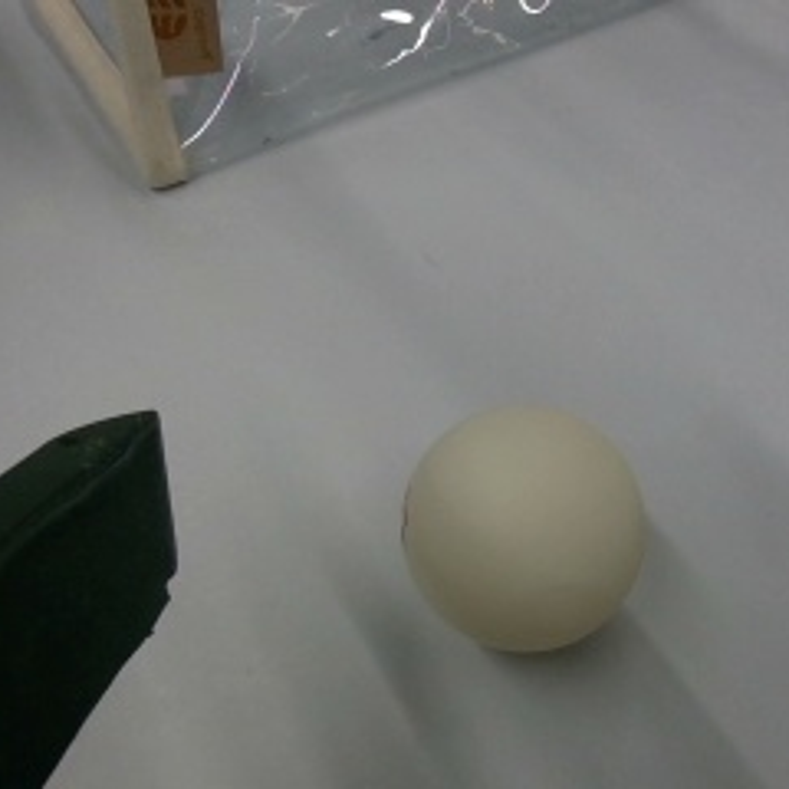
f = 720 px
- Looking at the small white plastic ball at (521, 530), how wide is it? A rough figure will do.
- 4 cm
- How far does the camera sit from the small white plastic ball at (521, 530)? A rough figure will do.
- 10 cm
